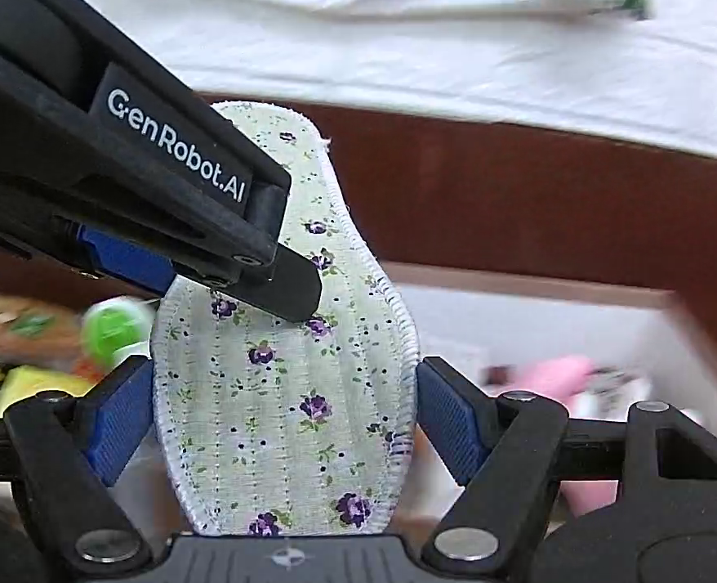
Subtracting the depth of pixel (367, 441) from that of pixel (417, 85) gives 0.33 m.
Subtracting the depth of pixel (374, 370) from that of pixel (528, 156) gives 0.31 m.
Subtracting the depth of pixel (256, 437) from that of pixel (555, 300) gives 0.33 m.
Between pixel (555, 300) and pixel (528, 156), the distance is 0.11 m.
